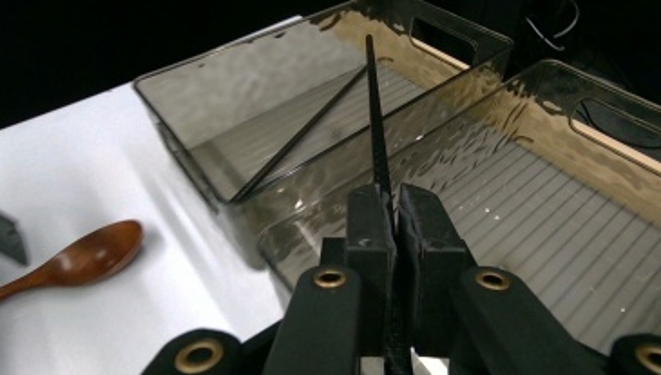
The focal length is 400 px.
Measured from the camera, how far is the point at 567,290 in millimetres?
242

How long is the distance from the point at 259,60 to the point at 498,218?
0.239 meters

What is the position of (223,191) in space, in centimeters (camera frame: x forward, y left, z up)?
(32.1, 8.5, -0.3)

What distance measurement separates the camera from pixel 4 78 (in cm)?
61.3

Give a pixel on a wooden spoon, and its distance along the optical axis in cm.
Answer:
[76,261], 26.9 cm

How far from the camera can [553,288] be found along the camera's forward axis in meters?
0.244

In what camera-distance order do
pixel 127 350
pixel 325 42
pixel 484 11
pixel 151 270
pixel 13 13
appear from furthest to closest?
pixel 484 11, pixel 13 13, pixel 325 42, pixel 151 270, pixel 127 350

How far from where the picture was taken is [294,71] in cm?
37.9

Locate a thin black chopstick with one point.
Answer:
(377, 122)

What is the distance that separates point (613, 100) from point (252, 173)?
0.906 feet

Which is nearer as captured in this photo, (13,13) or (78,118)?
(78,118)

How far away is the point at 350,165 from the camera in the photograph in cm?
25.2

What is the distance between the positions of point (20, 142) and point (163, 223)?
0.632 ft

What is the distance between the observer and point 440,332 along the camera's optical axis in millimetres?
75

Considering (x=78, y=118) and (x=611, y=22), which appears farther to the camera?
(x=611, y=22)

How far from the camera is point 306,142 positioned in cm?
35.2

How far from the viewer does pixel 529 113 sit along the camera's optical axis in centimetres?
31.7

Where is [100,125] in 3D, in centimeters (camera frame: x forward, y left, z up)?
(38.9, 22.2, 6.0)

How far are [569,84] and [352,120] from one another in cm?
17.9
